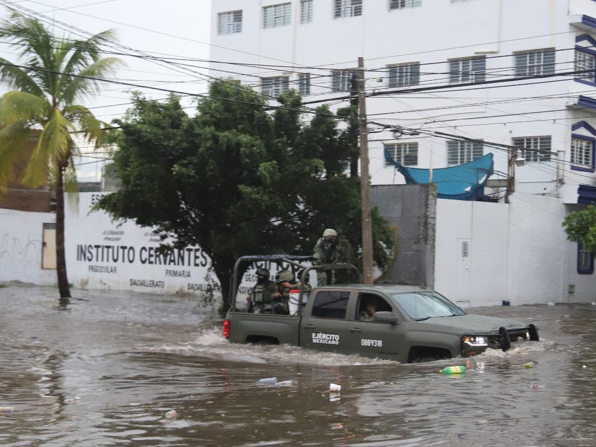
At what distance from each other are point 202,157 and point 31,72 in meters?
9.69

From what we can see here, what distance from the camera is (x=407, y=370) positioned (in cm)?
1048

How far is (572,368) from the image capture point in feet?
36.1

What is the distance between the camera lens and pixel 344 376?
10487 millimetres

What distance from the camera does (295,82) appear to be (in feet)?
114

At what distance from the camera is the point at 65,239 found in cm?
3249

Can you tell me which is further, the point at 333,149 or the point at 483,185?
the point at 483,185

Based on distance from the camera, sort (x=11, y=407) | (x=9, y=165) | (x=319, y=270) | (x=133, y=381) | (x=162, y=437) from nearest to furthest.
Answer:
(x=162, y=437) < (x=11, y=407) < (x=133, y=381) < (x=319, y=270) < (x=9, y=165)

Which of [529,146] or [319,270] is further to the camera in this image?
[529,146]

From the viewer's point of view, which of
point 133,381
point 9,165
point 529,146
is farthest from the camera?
point 529,146

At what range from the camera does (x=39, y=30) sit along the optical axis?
79.7 ft

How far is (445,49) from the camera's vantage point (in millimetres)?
33963

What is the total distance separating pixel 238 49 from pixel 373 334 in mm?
32858

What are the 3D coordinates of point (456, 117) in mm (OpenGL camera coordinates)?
(6638, 4454, -33527)

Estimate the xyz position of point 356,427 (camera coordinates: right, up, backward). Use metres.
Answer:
(0.54, -1.91, -7.45)

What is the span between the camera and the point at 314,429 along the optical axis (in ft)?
24.5

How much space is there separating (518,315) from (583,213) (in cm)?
478

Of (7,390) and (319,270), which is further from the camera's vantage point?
(319,270)

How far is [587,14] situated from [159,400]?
26357mm

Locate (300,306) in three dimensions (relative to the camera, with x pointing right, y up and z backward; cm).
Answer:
(4, -129, -1234)

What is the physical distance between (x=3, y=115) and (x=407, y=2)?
19.6 metres

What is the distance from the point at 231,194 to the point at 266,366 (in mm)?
7924

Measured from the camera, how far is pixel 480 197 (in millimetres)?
25993
